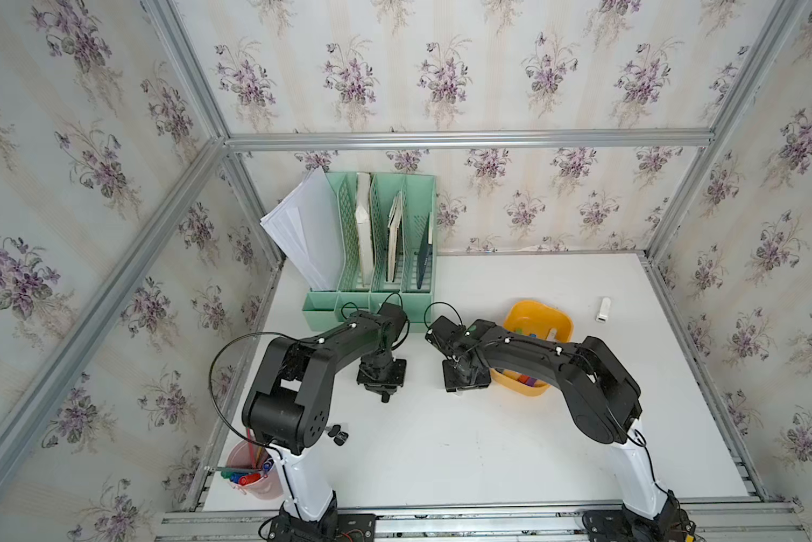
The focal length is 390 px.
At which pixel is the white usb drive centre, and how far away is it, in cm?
(446, 401), 92.4 cm
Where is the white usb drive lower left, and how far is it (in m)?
(383, 439), 1.026 m
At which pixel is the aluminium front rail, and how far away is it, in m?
(433, 539), 0.755 m
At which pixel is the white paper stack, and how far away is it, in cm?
(308, 226), 96.5 cm
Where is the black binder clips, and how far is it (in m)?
(340, 439), 0.858 m
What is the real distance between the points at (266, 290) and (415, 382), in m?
0.585
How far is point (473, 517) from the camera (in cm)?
78.1
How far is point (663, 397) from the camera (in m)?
0.946
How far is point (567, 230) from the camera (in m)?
1.229
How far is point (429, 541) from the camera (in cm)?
74.2
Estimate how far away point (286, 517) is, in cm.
63.7
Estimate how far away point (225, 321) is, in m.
0.998
